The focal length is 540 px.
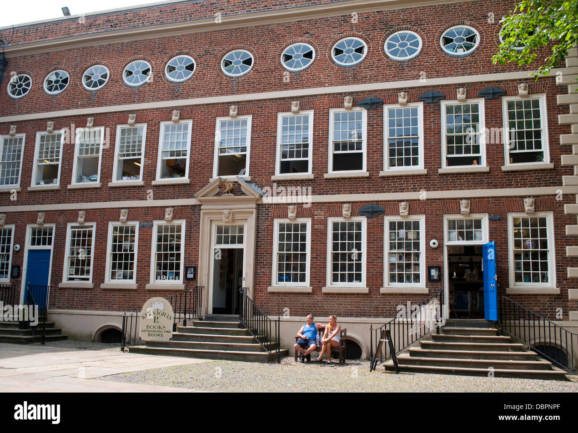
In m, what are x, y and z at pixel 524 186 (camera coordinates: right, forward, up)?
(6.10, 14.09, 0.76)

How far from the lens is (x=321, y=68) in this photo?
1604 centimetres

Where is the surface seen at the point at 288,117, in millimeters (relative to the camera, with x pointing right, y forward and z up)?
(-14, 16172, 2948)

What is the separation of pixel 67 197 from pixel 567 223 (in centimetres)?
1483

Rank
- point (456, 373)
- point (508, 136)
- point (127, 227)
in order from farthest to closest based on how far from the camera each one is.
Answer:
1. point (127, 227)
2. point (508, 136)
3. point (456, 373)

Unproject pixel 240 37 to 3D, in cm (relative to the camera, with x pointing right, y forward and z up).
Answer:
(-151, 1692, 556)

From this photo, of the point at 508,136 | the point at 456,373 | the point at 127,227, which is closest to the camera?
the point at 456,373

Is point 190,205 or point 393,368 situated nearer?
point 393,368

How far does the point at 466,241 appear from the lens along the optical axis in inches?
563

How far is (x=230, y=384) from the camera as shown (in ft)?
31.3

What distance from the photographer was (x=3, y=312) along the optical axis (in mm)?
17231

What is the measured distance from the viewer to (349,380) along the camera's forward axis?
10.4 meters

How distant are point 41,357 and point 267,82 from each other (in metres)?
9.70

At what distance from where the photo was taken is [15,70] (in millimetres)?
19198

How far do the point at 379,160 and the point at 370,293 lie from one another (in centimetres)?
370

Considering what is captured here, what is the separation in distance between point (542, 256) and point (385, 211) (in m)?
4.10

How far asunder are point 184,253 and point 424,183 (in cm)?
721

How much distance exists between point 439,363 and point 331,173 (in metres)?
5.97

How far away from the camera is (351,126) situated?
1567 centimetres

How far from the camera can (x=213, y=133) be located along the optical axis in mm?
16663

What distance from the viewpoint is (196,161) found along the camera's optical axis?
655 inches

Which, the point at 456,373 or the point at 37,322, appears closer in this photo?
the point at 456,373

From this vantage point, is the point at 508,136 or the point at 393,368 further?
the point at 508,136
